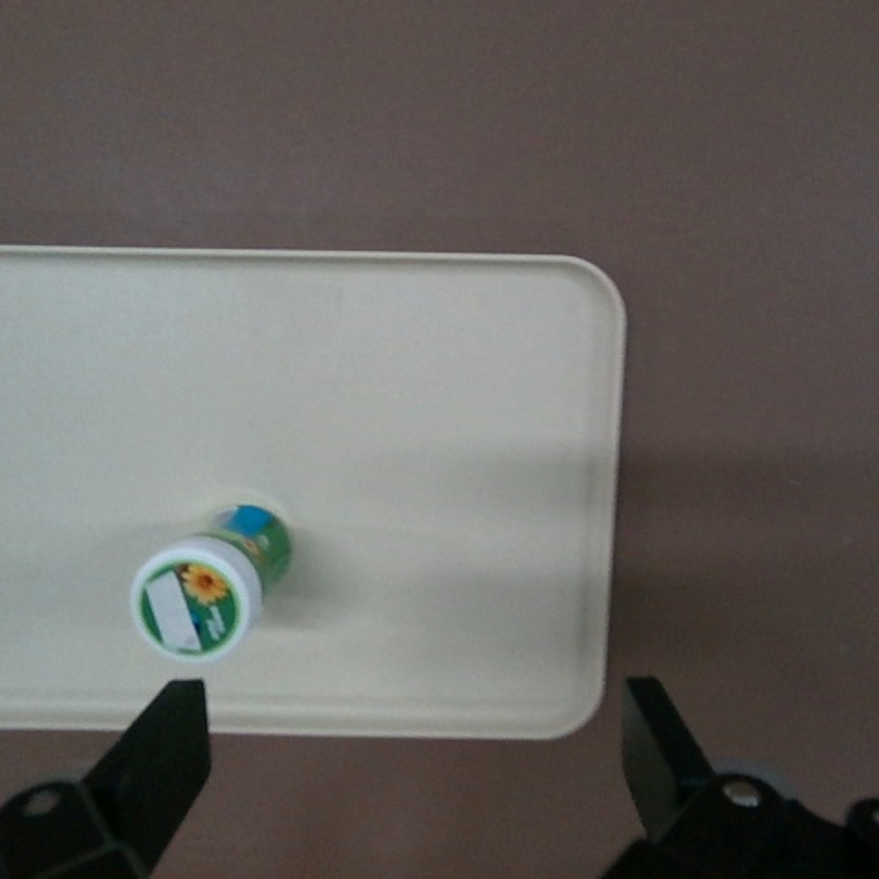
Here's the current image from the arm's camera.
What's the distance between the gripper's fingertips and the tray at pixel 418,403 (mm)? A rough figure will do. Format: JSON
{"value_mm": 234}

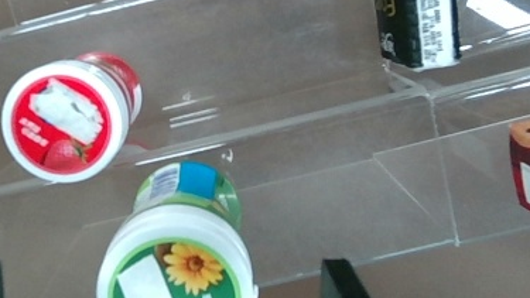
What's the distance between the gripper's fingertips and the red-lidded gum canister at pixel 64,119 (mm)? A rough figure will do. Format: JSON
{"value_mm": 107}

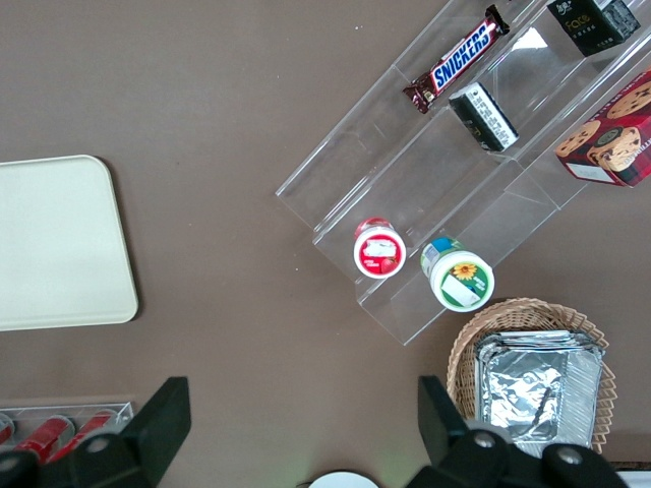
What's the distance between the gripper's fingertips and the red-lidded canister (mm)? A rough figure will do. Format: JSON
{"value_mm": 273}

